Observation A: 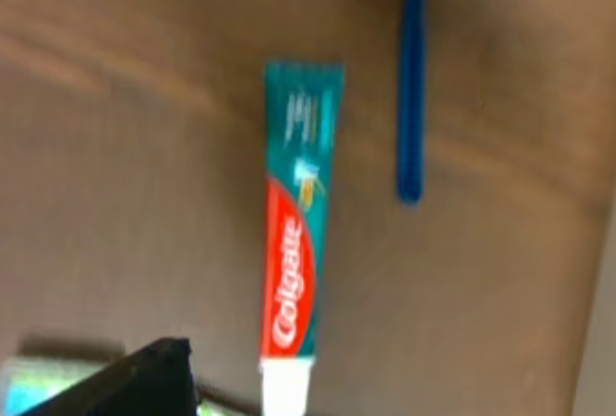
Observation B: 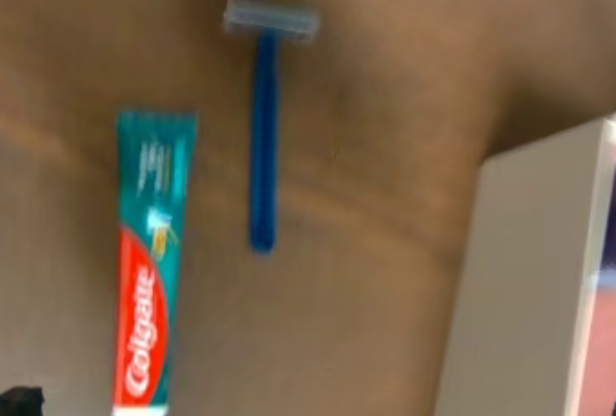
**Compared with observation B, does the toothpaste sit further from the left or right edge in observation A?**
Left

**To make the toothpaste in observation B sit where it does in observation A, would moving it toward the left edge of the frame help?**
No

